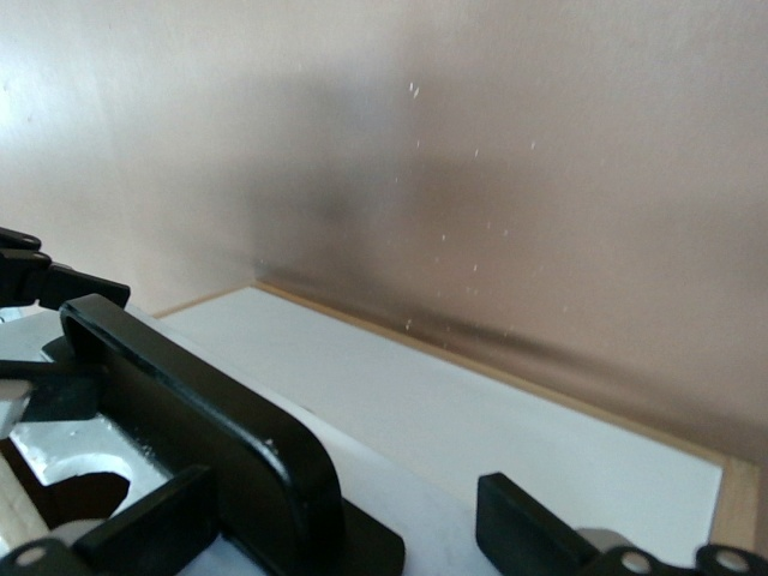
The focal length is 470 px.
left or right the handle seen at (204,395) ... Left
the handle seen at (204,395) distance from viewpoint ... 102 mm
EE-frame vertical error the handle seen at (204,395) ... 43 mm up
